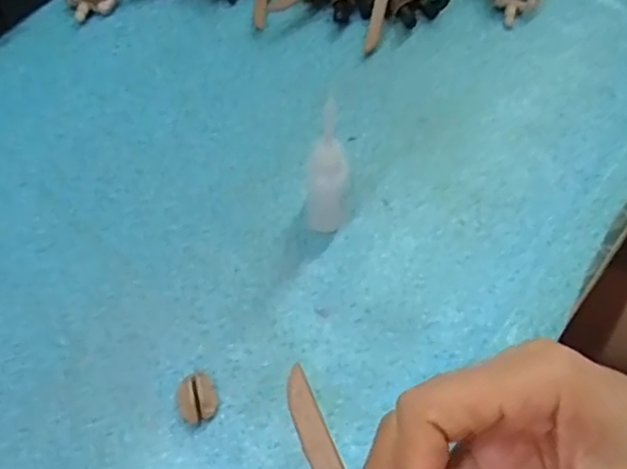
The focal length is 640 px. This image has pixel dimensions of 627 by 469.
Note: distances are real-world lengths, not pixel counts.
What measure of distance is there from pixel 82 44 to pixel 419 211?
25.3 cm

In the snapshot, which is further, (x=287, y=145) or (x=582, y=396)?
(x=287, y=145)

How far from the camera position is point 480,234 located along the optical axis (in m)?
0.371

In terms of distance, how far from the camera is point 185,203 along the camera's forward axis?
14.89 inches

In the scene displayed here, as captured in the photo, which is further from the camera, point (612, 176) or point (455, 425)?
point (612, 176)

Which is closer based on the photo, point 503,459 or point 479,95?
point 503,459

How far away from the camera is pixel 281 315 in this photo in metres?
0.347

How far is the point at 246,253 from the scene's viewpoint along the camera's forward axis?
1.193 ft

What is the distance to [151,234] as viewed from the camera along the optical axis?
1.206 ft

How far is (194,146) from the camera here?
39.8 centimetres

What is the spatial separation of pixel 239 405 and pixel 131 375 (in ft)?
0.192

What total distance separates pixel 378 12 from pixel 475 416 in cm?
32.6

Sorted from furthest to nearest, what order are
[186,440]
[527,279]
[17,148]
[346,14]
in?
[346,14], [17,148], [527,279], [186,440]

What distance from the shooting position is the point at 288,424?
31.8 centimetres

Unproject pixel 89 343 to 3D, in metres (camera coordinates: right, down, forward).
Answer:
(-0.119, 0.058, 0.338)

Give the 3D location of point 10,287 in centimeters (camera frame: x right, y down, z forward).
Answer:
(-16.9, 3.0, 35.4)

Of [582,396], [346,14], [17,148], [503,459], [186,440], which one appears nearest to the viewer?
[582,396]

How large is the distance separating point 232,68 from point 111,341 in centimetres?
19.8

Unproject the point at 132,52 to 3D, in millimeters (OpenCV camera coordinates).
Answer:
(-122, -123, 431)

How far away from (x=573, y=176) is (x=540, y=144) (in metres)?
0.028

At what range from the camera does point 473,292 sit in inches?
13.98

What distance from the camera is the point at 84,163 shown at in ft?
1.284

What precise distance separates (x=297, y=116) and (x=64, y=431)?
227mm
